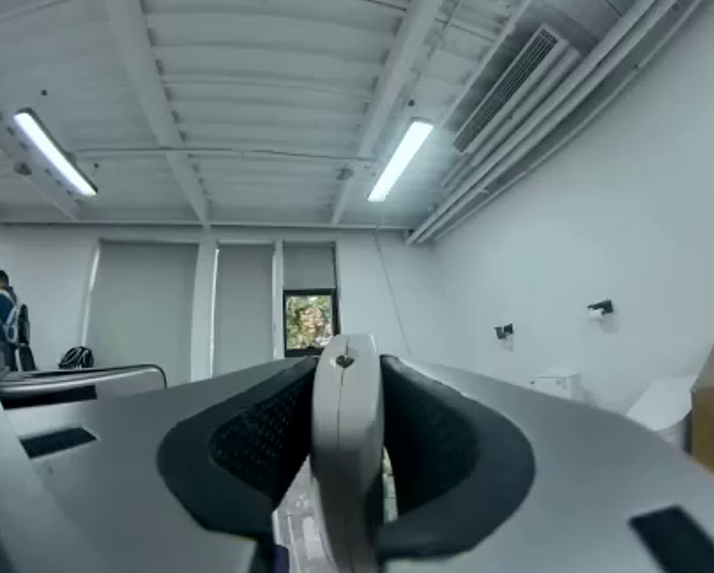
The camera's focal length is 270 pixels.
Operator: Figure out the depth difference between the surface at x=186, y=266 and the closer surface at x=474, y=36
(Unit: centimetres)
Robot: 230 centimetres
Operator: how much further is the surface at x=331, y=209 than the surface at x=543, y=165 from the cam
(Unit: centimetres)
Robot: 161 centimetres
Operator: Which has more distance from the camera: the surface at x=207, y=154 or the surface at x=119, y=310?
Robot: the surface at x=119, y=310
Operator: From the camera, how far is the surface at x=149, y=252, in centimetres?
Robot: 356 centimetres
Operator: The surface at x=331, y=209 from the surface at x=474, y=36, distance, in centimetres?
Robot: 297 centimetres
